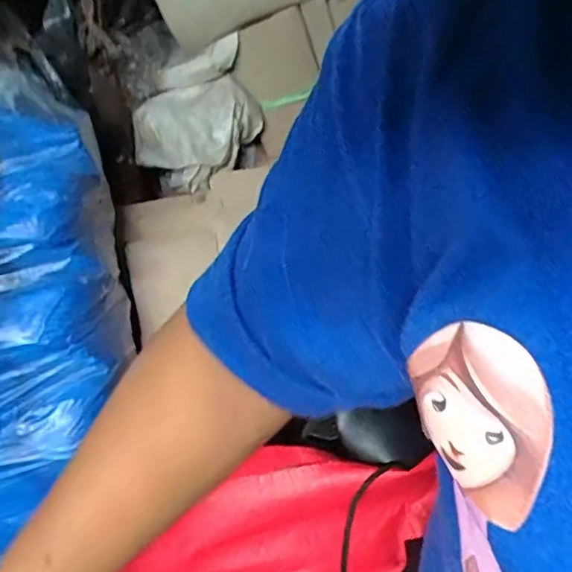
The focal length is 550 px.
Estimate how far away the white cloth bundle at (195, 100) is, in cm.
65.4
